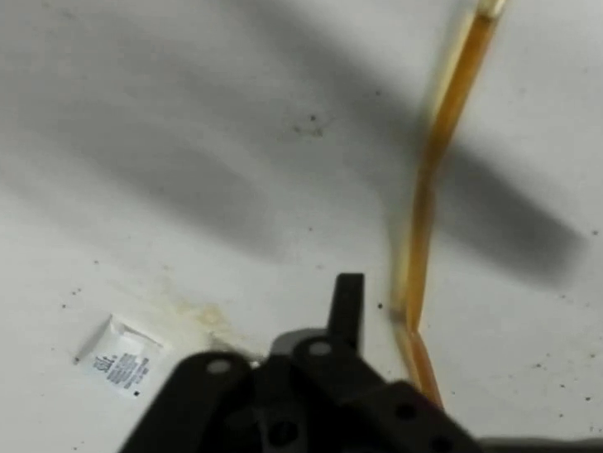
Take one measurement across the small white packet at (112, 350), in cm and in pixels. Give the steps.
Physical size ~ 2.3 cm
Opposite edges: (94, 339), (148, 373)
Apparent size = sqrt((148 - 94)**2 + (373 - 339)**2) = 64 px
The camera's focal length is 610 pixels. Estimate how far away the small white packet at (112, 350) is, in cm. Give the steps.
Distance = focal length * physical size / apparent size = 610 * 2.3 / 64 = 21.9 cm
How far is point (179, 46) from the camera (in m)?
0.159
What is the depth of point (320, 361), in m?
0.116
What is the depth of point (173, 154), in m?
0.177
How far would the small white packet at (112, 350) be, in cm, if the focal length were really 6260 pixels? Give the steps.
Distance = focal length * physical size / apparent size = 6260 * 2.3 / 64 = 225.0 cm
